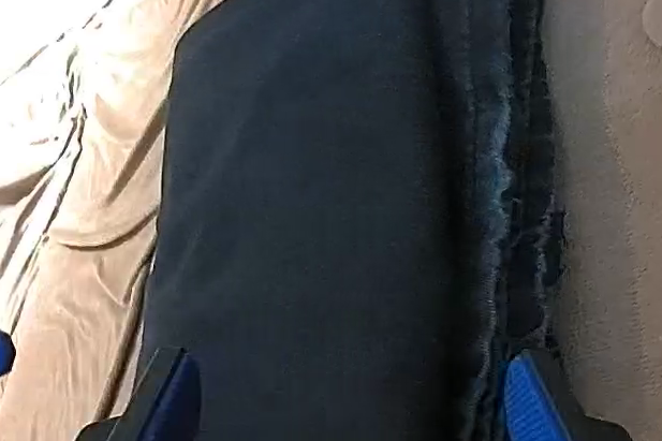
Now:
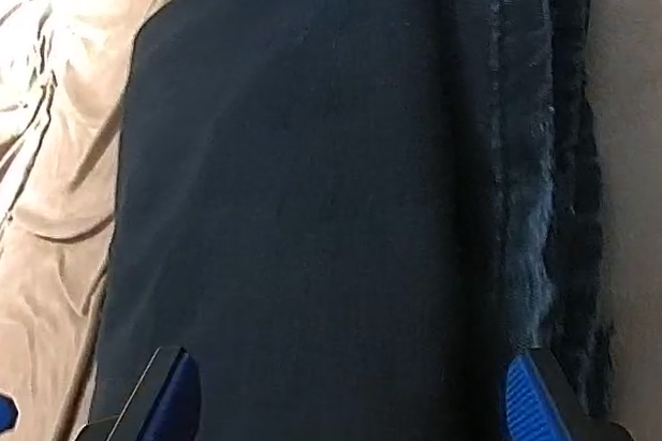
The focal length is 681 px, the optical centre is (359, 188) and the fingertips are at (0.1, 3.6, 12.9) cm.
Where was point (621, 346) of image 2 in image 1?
[571, 234]
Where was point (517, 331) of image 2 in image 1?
[488, 234]
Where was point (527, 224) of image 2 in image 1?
[491, 135]
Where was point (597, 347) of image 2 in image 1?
[552, 223]
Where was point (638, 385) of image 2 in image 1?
[585, 261]
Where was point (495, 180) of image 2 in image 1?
[468, 110]
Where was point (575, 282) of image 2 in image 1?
[533, 180]
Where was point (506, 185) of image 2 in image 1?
[476, 112]
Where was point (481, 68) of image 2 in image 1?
[456, 35]
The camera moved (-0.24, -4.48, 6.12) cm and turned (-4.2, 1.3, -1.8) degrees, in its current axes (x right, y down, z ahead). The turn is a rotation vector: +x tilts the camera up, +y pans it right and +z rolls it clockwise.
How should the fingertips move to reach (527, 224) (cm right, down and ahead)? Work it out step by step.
Match in image 1: (491, 135)
Lens distortion: small
With the camera's turn undone = (491, 135) rotated by (4.2, -1.3, 1.8) degrees = (478, 89)
Shift in y = 89 - 224 = -135 px
Pixels from centre = 89 - 188 = -99 px
Depth = (focal length * move down - pixels from centre * move ahead) / shift = (681 * (-4.48) - (-99) * 6.12) / (-135) = (-3050.88 - (-605.88)) / (-135) = -2445 / (-135) = 18.1 cm
Right of the camera = (x - centre x) * depth / focal length = (527 - 359) * 18.1 / 681 = 4.5 cm
Down from the camera = (y - centre y) * depth / focal length = (224 - 188) * 18.1 / 681 = 1.0 cm
Offset = (right, down, depth) - fingertips = (4.5, 1.0, 18.1) - (0.1, 3.6, 12.9) = (4.4, -2.6, 5.2) cm
Between the fingers? no
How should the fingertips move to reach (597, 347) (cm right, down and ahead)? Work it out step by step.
Match in image 1: (552, 223)
Lens distortion: noticeable, but triangulation still works here
With the camera's turn undone = (552, 223) rotated by (4.2, -1.3, 1.8) degrees = (535, 179)
Shift in y = 179 - 347 = -168 px
Pixels from centre = 179 - 188 = -9 px
Depth = (focal length * move down - pixels from centre * move ahead) / shift = (681 * (-4.48) - (-9) * 6.12) / (-168) = (-3050.88 - (-55.08)) / (-168) = -2995.8 / (-168) = 17.8 cm
Right of the camera: about 6.6 cm
Down from the camera: about 4.4 cm
Offset = (right, down, depth) - fingertips = (6.6, 4.4, 17.8) - (0.1, 3.6, 12.9) = (6.5, 0.8, 4.9) cm
Between the fingers? no
